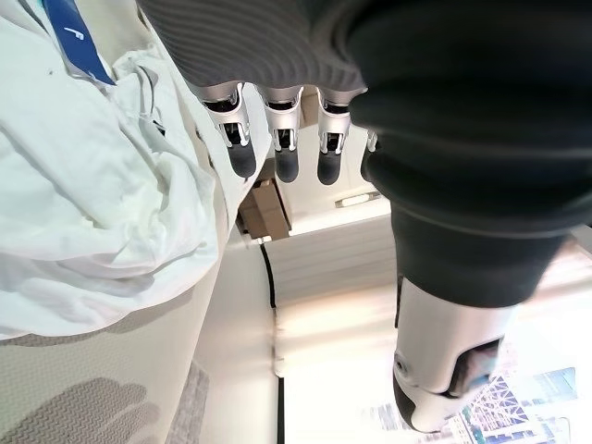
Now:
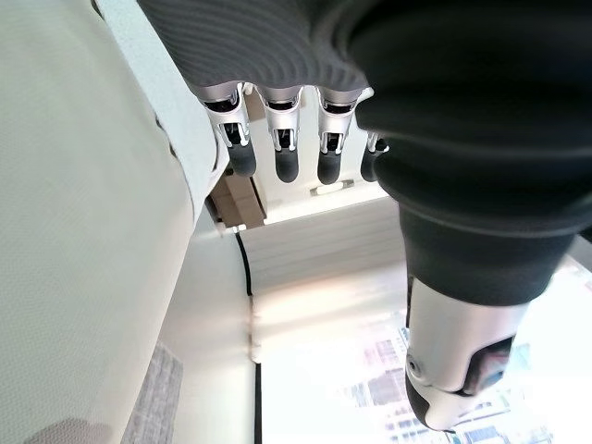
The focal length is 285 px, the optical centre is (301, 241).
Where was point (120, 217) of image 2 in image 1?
hidden
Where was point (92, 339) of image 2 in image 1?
[136, 355]
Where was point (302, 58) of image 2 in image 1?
on the gripper
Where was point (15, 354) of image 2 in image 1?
[61, 373]
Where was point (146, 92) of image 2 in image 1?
[188, 105]
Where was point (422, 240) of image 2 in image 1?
on the gripper
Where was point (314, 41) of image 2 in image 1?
on the gripper
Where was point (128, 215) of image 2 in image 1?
hidden
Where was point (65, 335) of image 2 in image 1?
[110, 351]
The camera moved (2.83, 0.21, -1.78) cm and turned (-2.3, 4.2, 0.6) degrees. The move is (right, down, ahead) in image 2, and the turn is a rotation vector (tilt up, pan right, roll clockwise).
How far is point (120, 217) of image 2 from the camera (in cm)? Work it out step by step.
Same point in image 1: hidden, so can't triangulate
Depth: about 31.6 cm
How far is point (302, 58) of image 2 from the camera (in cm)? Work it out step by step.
Same point in image 1: it moves with the camera, so can't triangulate
Depth: about 6.9 cm
